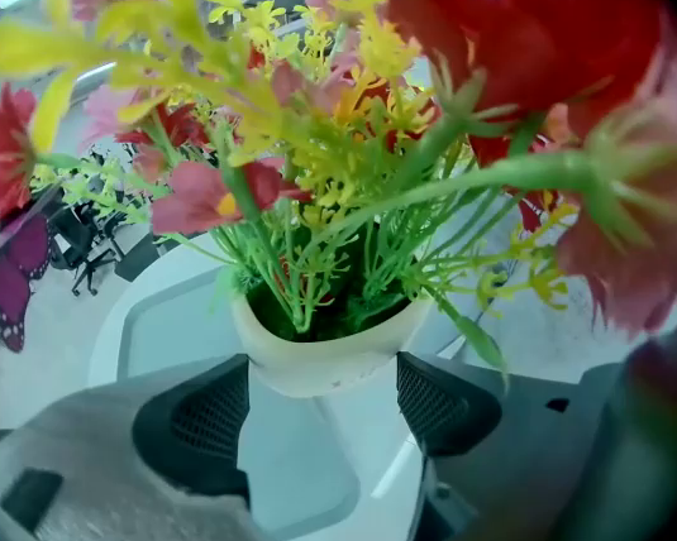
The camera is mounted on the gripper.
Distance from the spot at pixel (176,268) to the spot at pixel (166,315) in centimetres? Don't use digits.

Eleven centimetres

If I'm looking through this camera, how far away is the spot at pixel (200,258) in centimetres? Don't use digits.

Thirty-one centimetres

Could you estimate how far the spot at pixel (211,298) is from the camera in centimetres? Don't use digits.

Twenty-five centimetres

